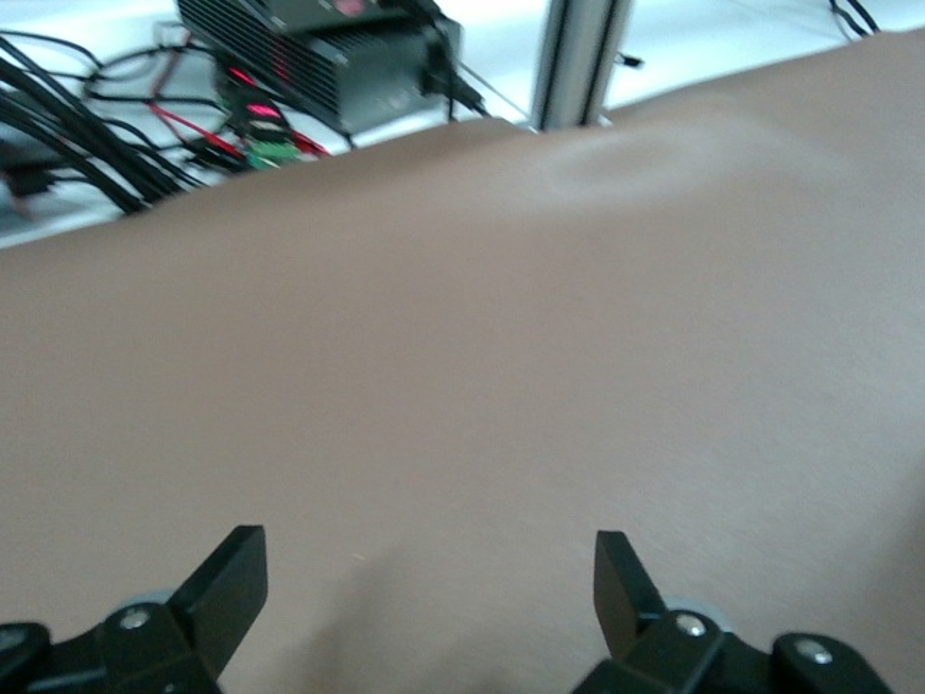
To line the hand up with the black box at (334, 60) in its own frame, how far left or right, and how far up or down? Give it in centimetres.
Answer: It's 7.9 cm left and 23.9 cm up in the gripper's frame.
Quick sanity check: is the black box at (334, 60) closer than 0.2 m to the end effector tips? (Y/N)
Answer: N
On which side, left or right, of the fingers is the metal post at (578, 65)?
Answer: That's right.
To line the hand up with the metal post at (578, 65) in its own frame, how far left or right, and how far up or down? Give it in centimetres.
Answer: You'd move 8.3 cm right and 23.1 cm up.
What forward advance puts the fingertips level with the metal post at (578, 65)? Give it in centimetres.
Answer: 22.0 cm ahead.
